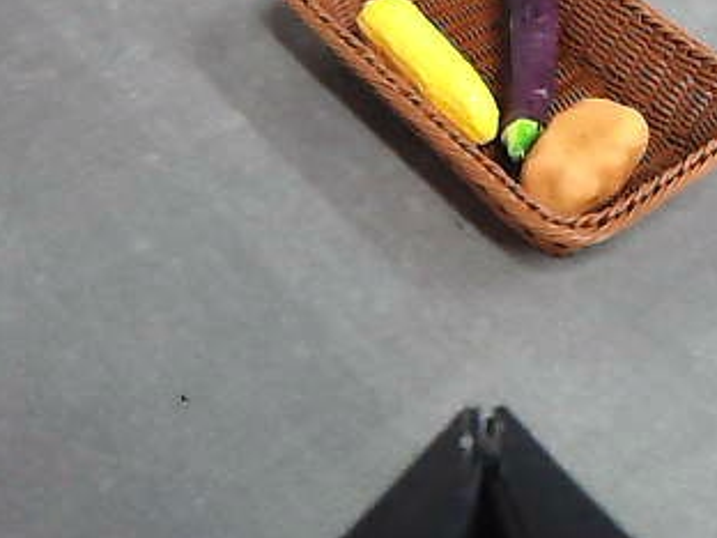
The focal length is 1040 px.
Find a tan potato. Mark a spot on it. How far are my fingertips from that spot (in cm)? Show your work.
Where the fingertips would meet: at (483, 442), depth ≈ 13.3 cm
Tan potato: at (587, 155), depth ≈ 60.3 cm
Forward = object depth − fingertip depth = 60.3 − 13.3 = 47.0 cm
Right of the fingertips ≈ 6.0 cm
Down from the fingertips ≈ -7.1 cm
Distance = √(forward² + right² + down²) = √(47.0² + 6.0² + (-7.1)²) = 47.9 cm
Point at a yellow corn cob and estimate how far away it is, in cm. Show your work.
Position in the image: (428, 63)
Opposite edges: (369, 0), (494, 131)
Size in the image = √((494 − 369)² + (131 − 0)²) = 181 px
True size ≈ 11.9 cm
Depth = focal length × true size ÷ size in the image = 1040 × 11.9 ÷ 181 = 68.4 cm
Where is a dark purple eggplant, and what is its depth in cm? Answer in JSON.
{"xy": [529, 49], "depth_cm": 68.1}
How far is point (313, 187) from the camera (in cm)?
63.5
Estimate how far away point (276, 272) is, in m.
0.591
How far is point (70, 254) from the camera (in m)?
0.583
